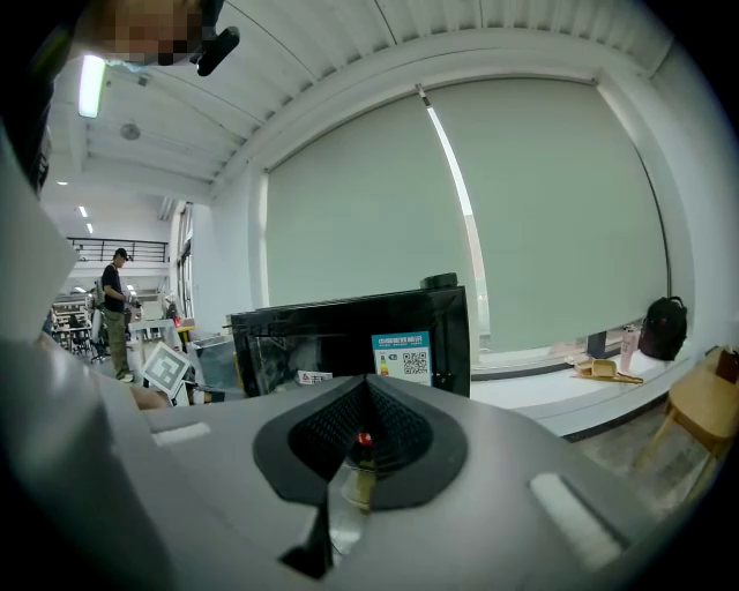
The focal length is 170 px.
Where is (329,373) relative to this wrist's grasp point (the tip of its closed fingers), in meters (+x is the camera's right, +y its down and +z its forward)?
(-0.045, 0.061, 0.121)

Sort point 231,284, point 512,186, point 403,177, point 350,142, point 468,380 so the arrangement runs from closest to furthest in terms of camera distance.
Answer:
point 468,380 < point 512,186 < point 403,177 < point 350,142 < point 231,284

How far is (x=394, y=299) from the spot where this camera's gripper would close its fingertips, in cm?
10.6

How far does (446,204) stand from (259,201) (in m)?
1.71

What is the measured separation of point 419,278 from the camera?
101.5 centimetres

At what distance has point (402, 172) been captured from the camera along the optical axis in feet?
3.30

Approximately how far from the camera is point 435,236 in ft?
3.14

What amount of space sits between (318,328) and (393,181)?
114.1 cm

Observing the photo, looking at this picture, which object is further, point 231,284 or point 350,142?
point 231,284

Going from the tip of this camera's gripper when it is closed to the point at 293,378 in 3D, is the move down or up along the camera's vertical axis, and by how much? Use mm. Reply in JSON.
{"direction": "down", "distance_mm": 83}

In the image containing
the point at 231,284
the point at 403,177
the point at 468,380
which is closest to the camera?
the point at 468,380

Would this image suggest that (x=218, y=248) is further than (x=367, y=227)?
Yes

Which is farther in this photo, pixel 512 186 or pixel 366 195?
pixel 366 195

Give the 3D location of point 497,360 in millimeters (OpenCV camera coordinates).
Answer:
(811, 432, 900)

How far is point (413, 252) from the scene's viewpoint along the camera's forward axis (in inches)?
40.06

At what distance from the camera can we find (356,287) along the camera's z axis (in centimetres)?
118.6

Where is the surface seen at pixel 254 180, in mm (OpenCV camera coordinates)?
(-1159, -1148, 1448)

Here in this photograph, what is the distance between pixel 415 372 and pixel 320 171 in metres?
1.60

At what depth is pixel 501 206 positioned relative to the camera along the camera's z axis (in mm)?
779

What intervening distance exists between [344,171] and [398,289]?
980mm

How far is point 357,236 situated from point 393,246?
265 mm

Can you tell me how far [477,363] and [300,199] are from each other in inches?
71.32

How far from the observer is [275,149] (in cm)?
133.0

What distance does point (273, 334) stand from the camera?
0.837 ft

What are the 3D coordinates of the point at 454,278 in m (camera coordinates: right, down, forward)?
(0.096, -0.014, 0.179)

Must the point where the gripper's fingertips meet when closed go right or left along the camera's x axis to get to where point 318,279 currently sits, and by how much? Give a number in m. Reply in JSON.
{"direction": "left", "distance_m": 0.366}

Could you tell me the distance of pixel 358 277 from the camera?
1174mm
